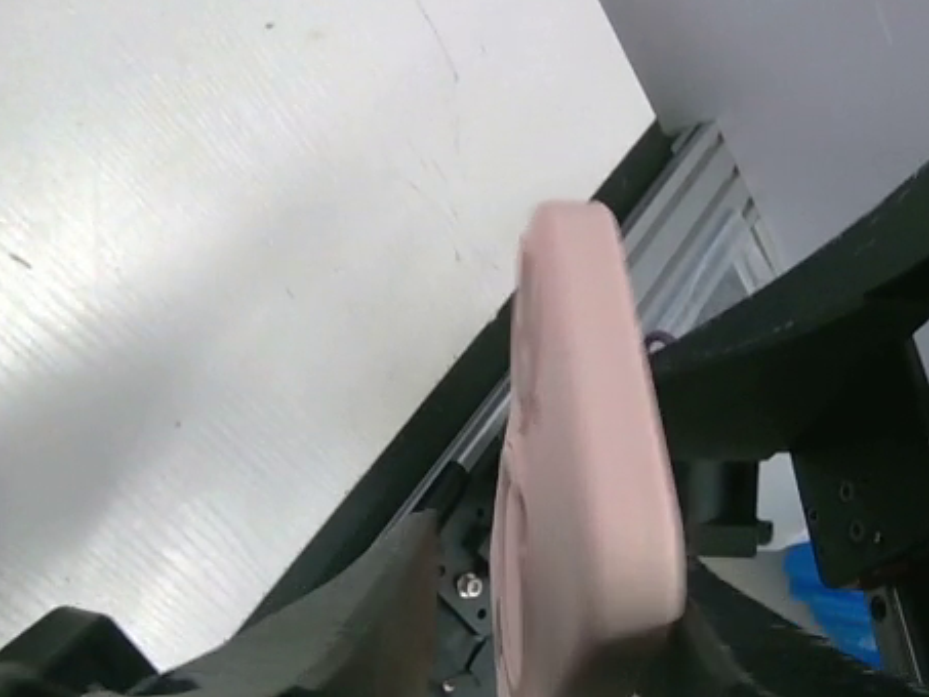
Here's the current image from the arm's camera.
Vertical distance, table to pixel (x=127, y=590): 0.00 m
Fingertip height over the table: 0.24 m
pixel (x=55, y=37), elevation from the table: 0.00 m
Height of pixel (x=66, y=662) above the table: 0.19 m
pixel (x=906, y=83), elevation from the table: 0.14 m
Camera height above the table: 0.35 m
